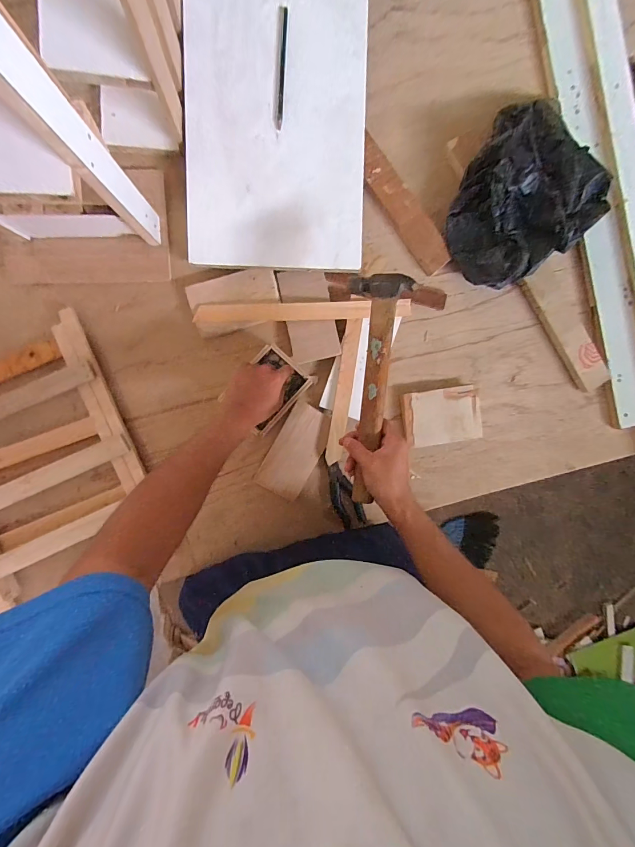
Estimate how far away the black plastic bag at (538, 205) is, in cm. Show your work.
Edge pixels: (451, 261), (587, 147)
True size: about 28.7 cm
Size in the image = sqrt((587 - 451)^2 + (261 - 147)^2) = 177 px
Focal length: about 360 px
Depth = focal length * true size / size in the image = 360 * 28.7 / 177 = 58.4 cm
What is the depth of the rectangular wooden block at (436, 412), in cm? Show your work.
Edge pixels: (402, 422), (480, 411)
True size: about 14.2 cm
Size in the image = sqrt((480 - 402)^2 + (422 - 411)^2) = 79 px
Depth = focal length * true size / size in the image = 360 * 14.2 / 79 = 64.7 cm
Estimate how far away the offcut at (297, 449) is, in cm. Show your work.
Edge pixels: (319, 409), (273, 492)
True size: about 16.6 cm
Size in the image = sqrt((319 - 273)^2 + (492 - 409)^2) = 95 px
Depth = focal length * true size / size in the image = 360 * 16.6 / 95 = 62.9 cm
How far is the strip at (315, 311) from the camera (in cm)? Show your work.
Edge pixels: (193, 316), (410, 305)
True size: about 36.8 cm
Size in the image = sqrt((410 - 193)^2 + (316 - 305)^2) = 217 px
Depth = focal length * true size / size in the image = 360 * 36.8 / 217 = 61.1 cm
